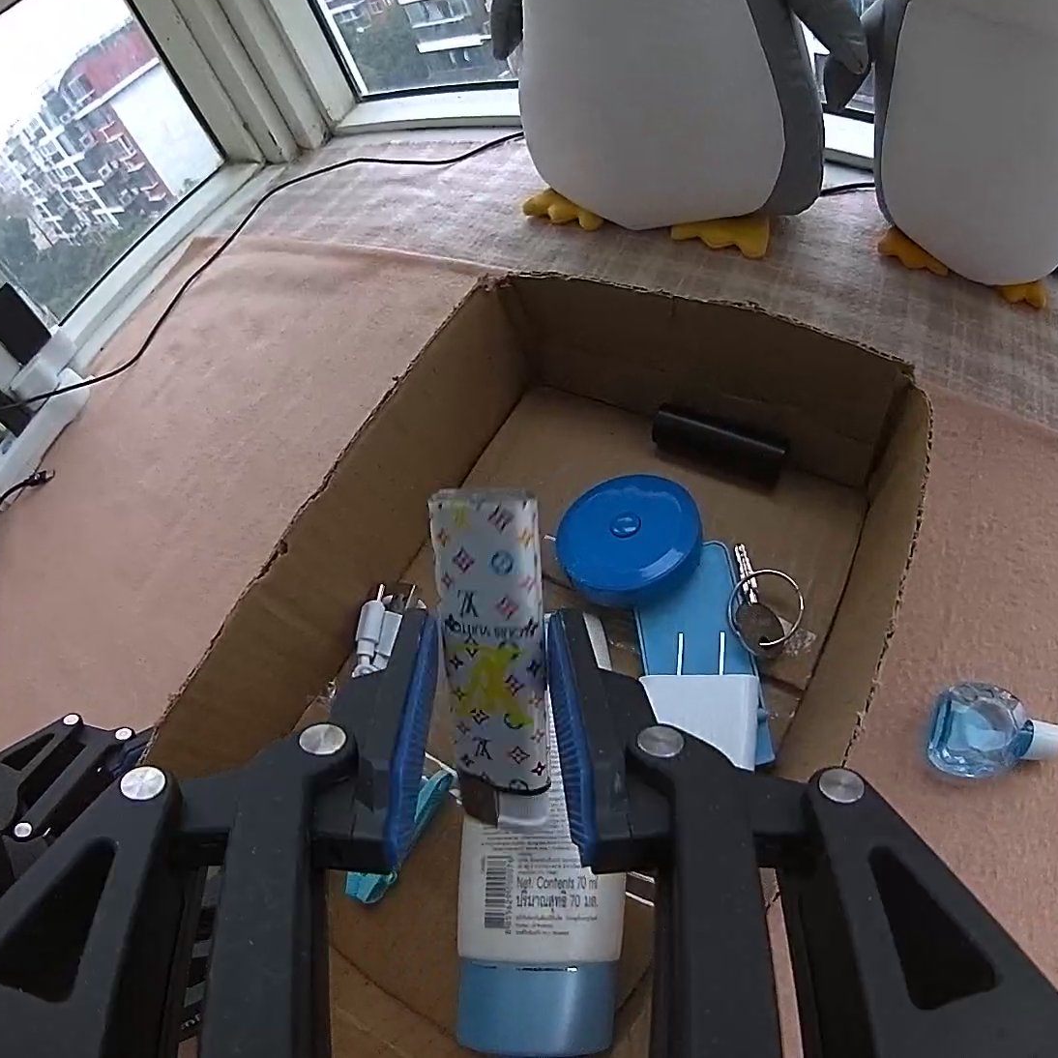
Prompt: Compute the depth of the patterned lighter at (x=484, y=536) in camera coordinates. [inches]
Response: Close to 4.5 inches.

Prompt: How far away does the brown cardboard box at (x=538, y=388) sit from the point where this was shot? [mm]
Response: The brown cardboard box at (x=538, y=388) sits about 265 millimetres away.

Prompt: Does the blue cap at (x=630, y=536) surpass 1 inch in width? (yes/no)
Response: yes

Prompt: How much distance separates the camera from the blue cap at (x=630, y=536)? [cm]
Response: That's 19.3 centimetres.

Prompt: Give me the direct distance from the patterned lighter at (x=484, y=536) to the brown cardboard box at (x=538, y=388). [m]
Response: I get 0.161 metres.

